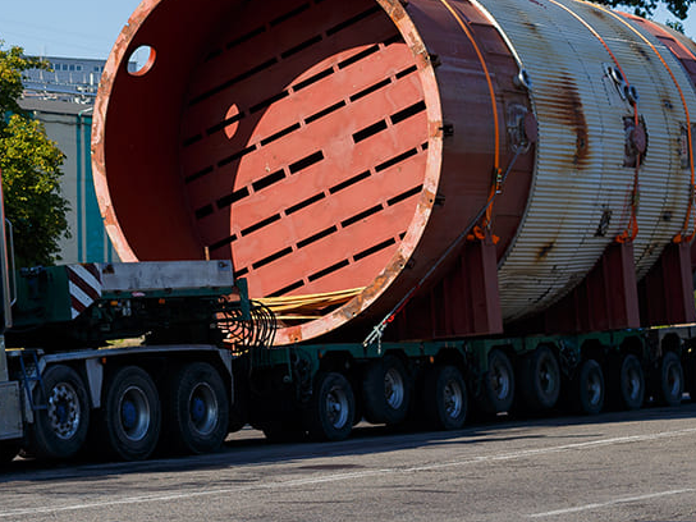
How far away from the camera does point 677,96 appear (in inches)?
1048

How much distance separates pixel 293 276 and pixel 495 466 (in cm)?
600

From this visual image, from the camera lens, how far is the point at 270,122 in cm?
2264

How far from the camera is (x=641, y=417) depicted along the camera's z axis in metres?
24.8

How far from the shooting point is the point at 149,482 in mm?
16002

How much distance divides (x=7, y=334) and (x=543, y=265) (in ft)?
27.7

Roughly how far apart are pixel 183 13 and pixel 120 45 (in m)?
0.92

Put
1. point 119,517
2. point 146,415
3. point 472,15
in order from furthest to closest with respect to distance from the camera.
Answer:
1. point 472,15
2. point 146,415
3. point 119,517

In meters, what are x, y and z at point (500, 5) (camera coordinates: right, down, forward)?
(2.00, -3.34, 23.56)

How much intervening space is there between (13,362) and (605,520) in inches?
281

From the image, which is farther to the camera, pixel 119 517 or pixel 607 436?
pixel 607 436

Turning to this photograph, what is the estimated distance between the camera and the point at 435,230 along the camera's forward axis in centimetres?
2103

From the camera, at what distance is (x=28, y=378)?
1774 centimetres

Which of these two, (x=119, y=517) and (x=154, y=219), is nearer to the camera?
(x=119, y=517)

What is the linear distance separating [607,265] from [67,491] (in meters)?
12.0

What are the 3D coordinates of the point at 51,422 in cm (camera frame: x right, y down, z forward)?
(-295, 161, 1809)

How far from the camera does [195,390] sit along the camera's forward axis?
1985 cm

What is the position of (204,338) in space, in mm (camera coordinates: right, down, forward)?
(-1619, 867, 20393)

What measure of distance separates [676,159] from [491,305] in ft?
18.1

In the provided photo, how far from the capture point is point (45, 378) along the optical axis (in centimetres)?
1790

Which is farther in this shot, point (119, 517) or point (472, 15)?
point (472, 15)

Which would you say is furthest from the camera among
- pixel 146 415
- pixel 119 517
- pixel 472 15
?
pixel 472 15

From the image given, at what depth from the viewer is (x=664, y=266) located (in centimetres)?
2740
